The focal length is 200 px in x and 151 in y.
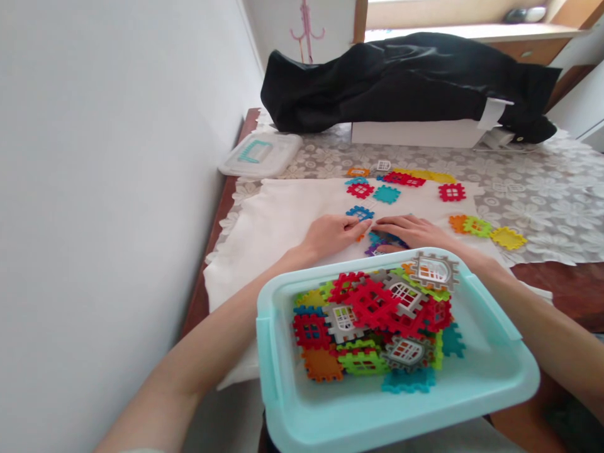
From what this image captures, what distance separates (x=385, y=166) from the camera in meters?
0.470

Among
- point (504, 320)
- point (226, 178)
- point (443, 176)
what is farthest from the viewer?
point (226, 178)

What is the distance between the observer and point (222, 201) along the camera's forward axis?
50.4cm

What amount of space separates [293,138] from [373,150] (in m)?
0.244

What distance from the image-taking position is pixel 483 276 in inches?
9.26

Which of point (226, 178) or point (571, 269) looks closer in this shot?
point (571, 269)

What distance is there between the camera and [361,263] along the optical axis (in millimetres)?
230

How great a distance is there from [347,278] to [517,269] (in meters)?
0.339

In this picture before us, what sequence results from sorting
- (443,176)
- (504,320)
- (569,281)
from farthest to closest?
(443,176) → (569,281) → (504,320)

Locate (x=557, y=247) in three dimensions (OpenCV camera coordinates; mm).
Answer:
(481, 55, 312)

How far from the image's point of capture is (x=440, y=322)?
215mm

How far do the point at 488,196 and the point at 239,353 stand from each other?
59.4cm

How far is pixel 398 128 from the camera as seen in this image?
536 millimetres

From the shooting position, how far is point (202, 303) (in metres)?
0.360

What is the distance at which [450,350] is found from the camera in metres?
0.227

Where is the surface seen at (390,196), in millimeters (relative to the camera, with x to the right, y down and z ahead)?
(202, -91, 429)

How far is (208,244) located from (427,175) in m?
0.539

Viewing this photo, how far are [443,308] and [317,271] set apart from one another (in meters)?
0.162

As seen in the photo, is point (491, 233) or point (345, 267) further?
point (491, 233)

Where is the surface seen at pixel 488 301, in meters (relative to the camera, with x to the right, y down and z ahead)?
(0.189, 0.102, 0.180)

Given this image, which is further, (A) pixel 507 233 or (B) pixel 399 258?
(A) pixel 507 233

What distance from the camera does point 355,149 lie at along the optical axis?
0.556 m

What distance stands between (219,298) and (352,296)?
234 mm
